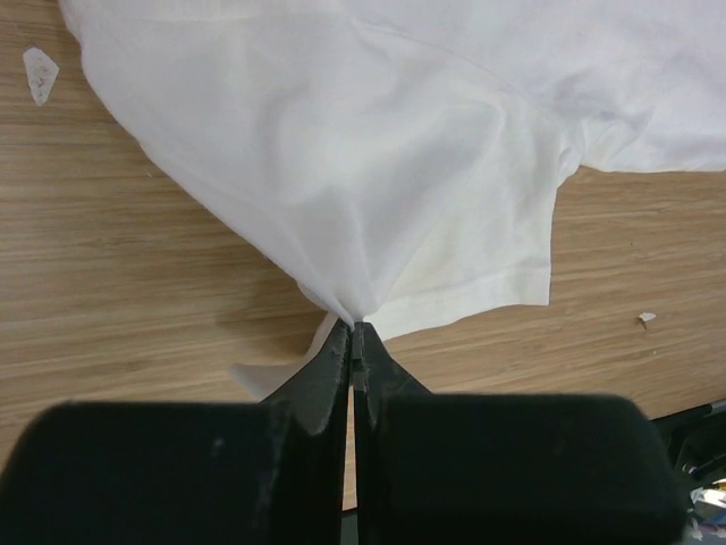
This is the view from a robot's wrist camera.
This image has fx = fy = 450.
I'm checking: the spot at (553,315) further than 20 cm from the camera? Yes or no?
Yes

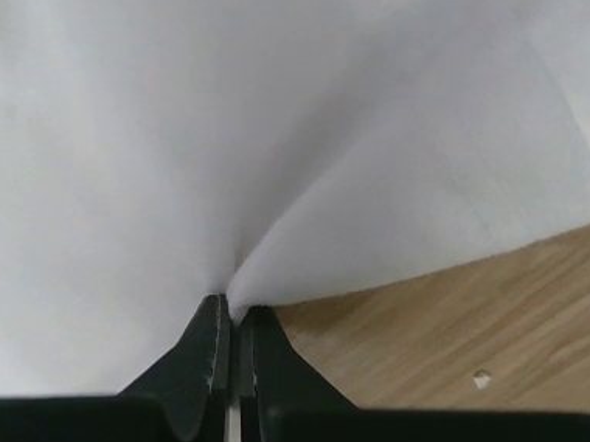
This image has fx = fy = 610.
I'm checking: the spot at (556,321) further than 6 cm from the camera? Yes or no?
Yes

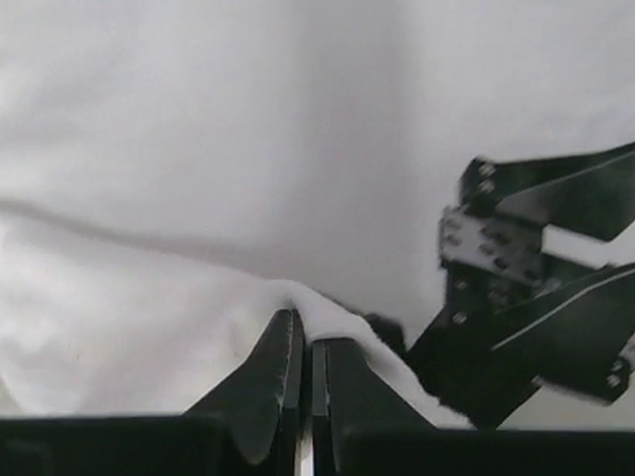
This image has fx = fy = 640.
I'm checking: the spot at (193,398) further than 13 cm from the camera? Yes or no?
Yes

